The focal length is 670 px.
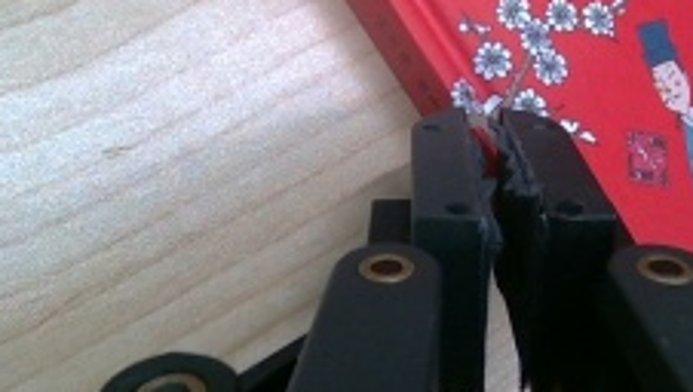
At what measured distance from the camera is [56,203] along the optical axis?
9.4cm

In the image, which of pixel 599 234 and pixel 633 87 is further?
pixel 633 87

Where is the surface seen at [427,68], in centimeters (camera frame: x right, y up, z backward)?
(1.2, 1.9, -9.6)

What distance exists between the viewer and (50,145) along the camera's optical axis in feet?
0.311

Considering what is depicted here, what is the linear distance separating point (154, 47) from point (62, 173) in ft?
0.074

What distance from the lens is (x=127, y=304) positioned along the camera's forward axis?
94 mm

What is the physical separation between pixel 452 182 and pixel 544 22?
4.3 cm

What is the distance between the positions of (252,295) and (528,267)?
0.043 m

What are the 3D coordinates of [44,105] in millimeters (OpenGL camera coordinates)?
(-41, 13, -95)

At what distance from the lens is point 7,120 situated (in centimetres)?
9.4

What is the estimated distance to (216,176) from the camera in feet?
0.333

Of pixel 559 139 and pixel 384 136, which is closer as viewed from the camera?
pixel 559 139

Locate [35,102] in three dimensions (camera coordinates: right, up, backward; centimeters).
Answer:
(-4.2, 1.3, -9.5)

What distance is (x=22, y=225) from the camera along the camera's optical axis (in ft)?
0.302

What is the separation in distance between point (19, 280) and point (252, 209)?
0.031 meters

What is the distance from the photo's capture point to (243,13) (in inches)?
4.25

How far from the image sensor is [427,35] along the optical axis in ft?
0.313

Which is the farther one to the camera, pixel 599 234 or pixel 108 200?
pixel 108 200

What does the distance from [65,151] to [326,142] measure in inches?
1.49

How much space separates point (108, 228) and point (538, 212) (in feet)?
0.191

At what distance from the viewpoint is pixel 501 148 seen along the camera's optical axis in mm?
89
